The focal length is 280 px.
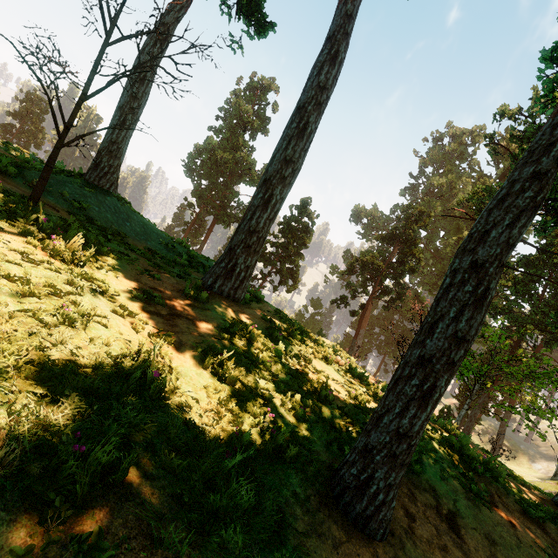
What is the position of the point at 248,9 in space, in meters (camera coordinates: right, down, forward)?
(-1.48, -13.28, 13.73)

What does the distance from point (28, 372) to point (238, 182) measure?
51.9 meters

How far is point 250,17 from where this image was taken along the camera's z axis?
15016 millimetres

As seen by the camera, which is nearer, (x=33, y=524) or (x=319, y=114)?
(x=33, y=524)

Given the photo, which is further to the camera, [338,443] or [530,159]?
[338,443]

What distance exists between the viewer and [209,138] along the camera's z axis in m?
42.2

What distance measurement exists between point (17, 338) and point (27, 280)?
1.40 m

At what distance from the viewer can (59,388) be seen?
250cm

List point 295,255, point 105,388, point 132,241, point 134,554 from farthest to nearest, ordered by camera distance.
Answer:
point 295,255 > point 132,241 > point 105,388 > point 134,554

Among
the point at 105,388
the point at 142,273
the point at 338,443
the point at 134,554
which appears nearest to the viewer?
the point at 134,554

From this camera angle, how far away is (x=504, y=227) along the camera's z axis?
363cm

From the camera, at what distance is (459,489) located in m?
5.81

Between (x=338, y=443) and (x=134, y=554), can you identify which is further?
(x=338, y=443)

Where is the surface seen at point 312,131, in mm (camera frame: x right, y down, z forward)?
(1076, -4738, 8945)

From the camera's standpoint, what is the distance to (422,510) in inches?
188

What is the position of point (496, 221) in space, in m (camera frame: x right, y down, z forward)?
(2.88, -0.76, 3.69)

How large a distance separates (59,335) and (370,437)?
13.3 ft

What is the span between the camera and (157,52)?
33.8 ft

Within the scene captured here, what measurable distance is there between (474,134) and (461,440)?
213 feet

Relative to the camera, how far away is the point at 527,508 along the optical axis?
627 centimetres

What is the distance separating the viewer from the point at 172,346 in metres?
4.87

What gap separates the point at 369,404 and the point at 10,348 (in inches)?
298

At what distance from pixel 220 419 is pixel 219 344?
2.21 metres
